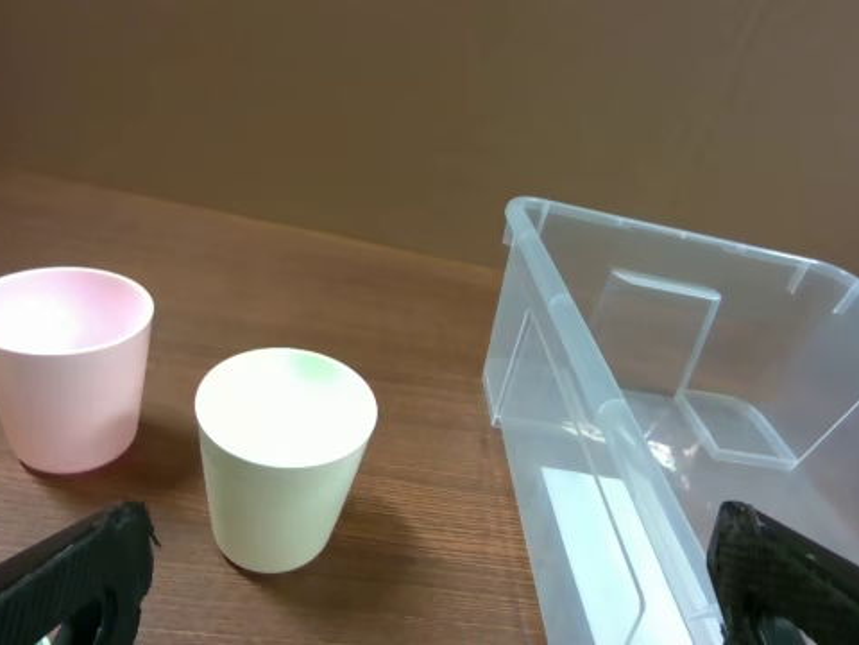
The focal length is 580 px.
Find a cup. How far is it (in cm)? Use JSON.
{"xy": [58, 321], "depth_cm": 30.2}
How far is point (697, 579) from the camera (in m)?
0.141
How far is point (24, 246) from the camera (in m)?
0.458
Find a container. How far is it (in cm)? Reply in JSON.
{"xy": [709, 373], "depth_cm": 47.6}
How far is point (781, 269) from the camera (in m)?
0.445
